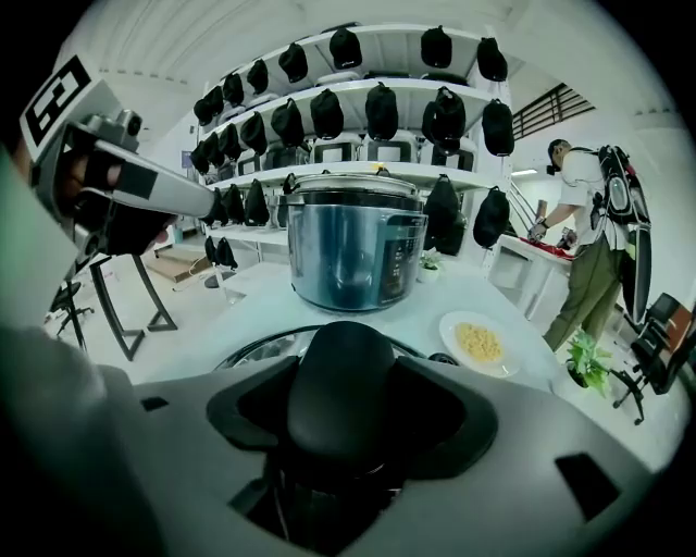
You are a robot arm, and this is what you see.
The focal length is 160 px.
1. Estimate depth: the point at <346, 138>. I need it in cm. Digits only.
76.8
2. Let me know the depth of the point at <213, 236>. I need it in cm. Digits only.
111.4
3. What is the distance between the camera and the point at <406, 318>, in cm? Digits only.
28.3
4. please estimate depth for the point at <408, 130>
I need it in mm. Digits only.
921
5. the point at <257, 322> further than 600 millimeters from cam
no
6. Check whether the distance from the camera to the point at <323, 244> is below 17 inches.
yes
